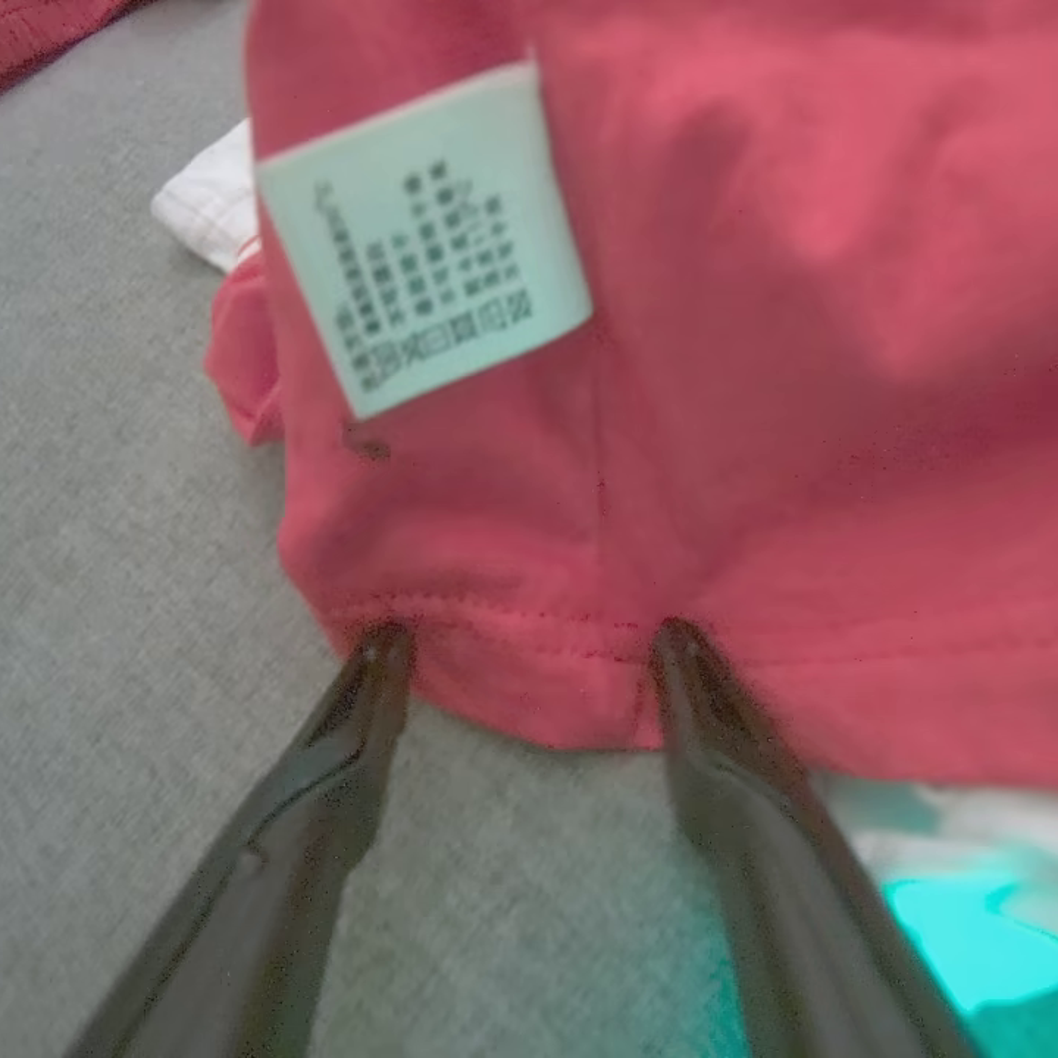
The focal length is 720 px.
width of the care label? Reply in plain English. The width across the care label works out to 2.9 cm.
